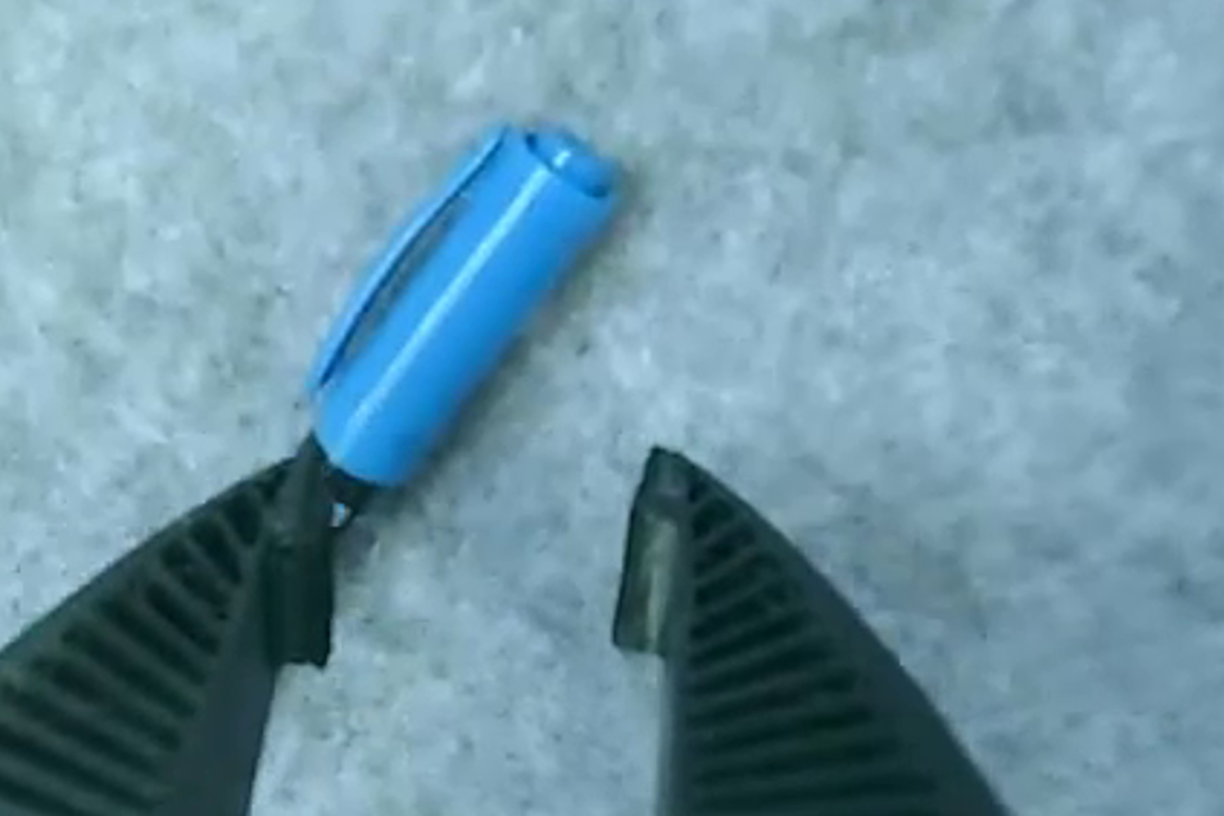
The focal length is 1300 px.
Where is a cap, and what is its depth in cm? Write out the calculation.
Position in the image: (455, 302)
Edge pixels: (387, 251), (510, 346)
Size in pixels = sqrt((510 - 387)**2 + (346 - 251)**2) = 155 px
Real size ~ 1.6 cm
Depth = focal length * real size / size in pixels = 1300 * 1.6 / 155 = 13.4 cm
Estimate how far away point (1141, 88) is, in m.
0.123
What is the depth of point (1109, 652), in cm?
14.1
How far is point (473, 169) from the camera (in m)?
0.129
